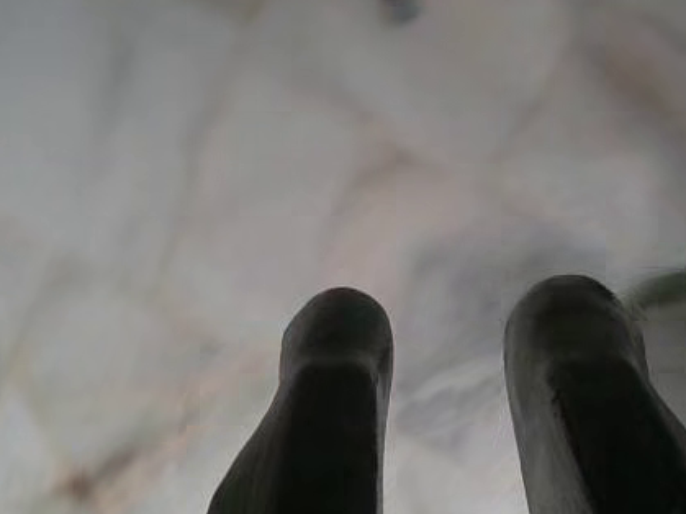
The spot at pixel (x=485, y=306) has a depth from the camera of 23.5 in.
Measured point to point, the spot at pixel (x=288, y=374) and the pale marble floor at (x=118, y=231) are 24.6 in apart.
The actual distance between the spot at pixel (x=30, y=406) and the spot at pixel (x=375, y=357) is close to 27.7 in.
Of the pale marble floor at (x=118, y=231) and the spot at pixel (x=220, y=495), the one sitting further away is the pale marble floor at (x=118, y=231).
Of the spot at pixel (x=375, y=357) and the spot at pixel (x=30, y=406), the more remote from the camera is the spot at pixel (x=30, y=406).
